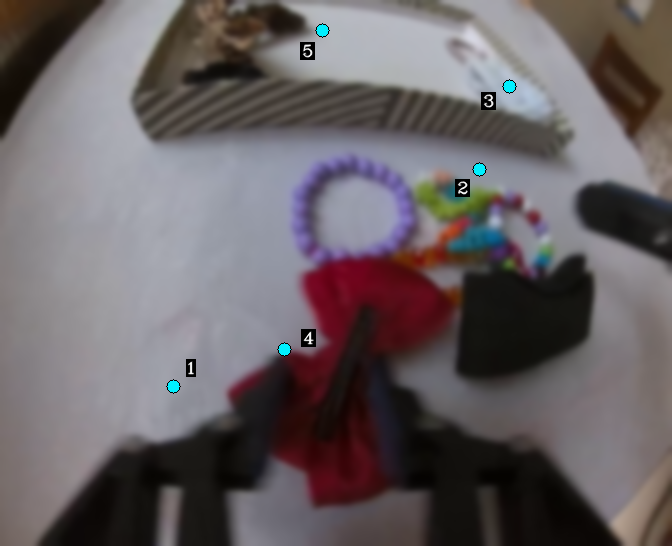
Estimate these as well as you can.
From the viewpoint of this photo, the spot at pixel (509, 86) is 0.196 metres away.
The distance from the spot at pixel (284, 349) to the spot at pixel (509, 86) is 0.263 metres.
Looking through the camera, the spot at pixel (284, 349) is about 0.129 metres away.
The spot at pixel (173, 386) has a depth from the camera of 0.115 metres.
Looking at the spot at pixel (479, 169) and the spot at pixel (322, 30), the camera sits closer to the spot at pixel (479, 169).
